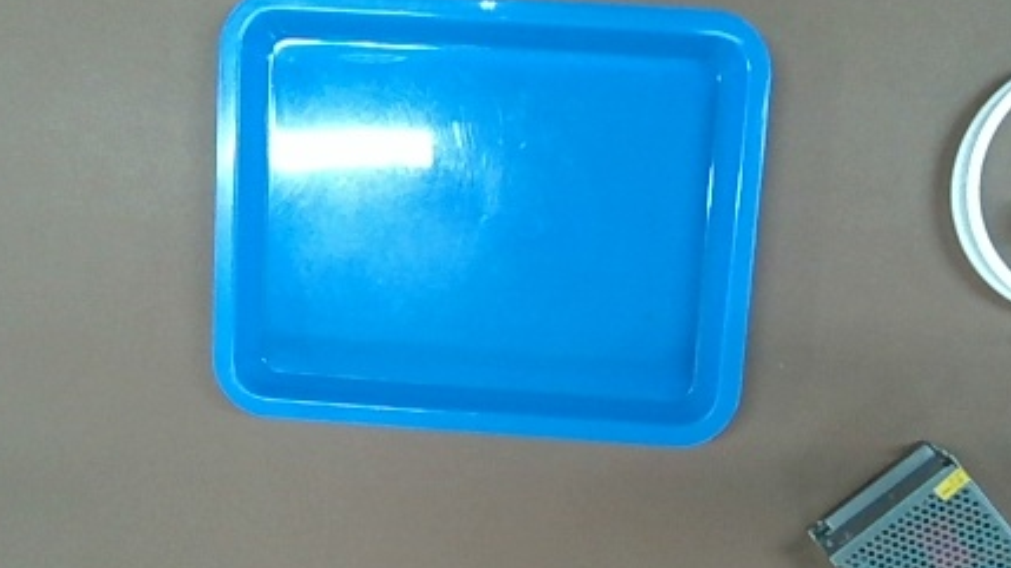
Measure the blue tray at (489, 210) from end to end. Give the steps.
True size ≈ 33.1 cm
Edge pixels: (218, 197), (754, 232)
Apparent size = √((754 − 218)² + (232 − 197)²) = 537 px
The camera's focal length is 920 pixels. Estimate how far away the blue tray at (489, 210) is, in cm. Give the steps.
Distance = focal length × true size / apparent size = 920 × 33.1 / 537 = 56.7 cm
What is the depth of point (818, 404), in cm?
59.3
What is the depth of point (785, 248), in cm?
58.1
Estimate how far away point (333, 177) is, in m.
0.585
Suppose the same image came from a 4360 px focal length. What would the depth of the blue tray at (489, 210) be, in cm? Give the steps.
Distance = focal length × true size / apparent size = 4360 × 33.1 / 537 = 268.7 cm
